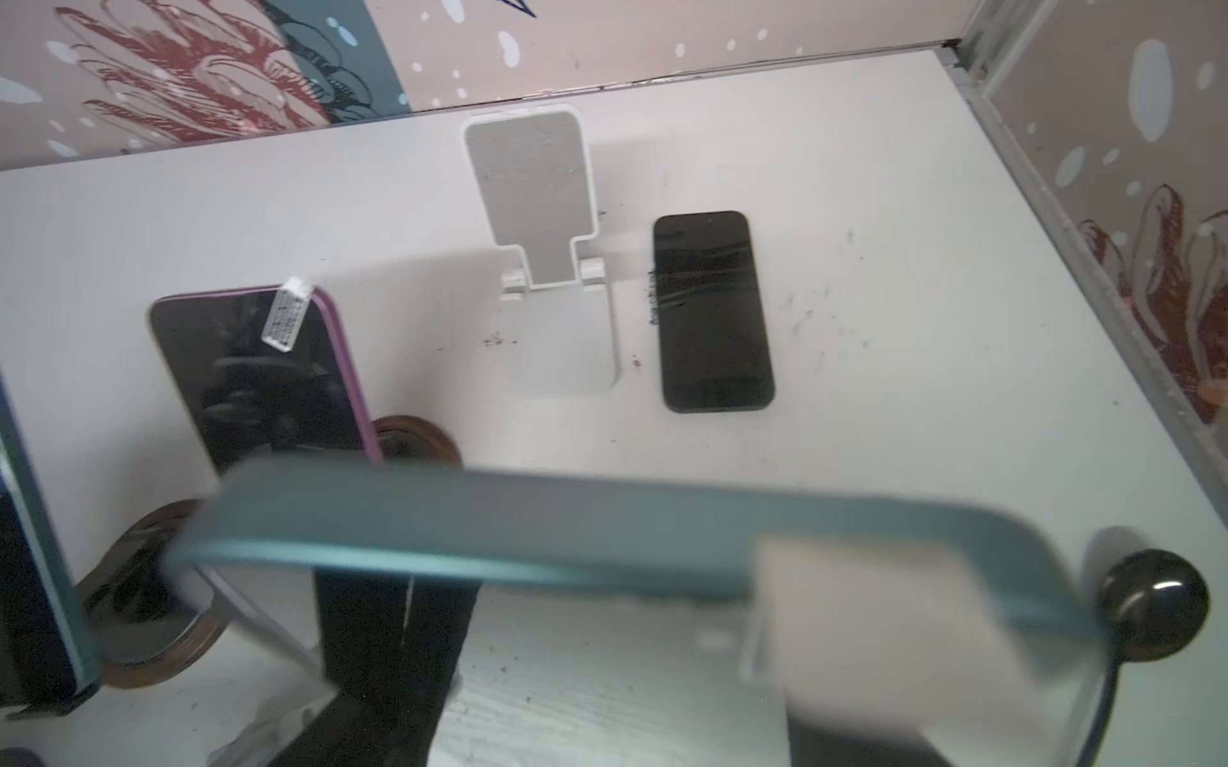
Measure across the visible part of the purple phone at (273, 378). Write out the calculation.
Actual size ≈ 7.4 cm
Edges: (186, 405), (349, 355)
Size in pixels = sqrt((349 - 186)^2 + (405 - 355)^2) = 170 px
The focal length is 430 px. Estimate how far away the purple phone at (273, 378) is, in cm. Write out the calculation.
Depth = focal length * actual size / size in pixels = 430 * 7.4 / 170 = 18.7 cm
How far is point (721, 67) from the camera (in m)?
0.435
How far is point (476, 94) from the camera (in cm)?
43.5
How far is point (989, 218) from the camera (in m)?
0.320
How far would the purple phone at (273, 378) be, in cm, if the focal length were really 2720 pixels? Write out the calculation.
Depth = focal length * actual size / size in pixels = 2720 * 7.4 / 170 = 118.4 cm
